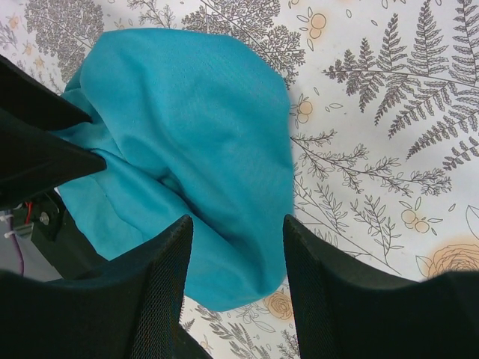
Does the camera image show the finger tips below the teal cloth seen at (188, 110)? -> yes
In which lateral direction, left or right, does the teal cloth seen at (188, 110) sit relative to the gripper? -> left
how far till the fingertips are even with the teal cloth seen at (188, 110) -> 0.11 m
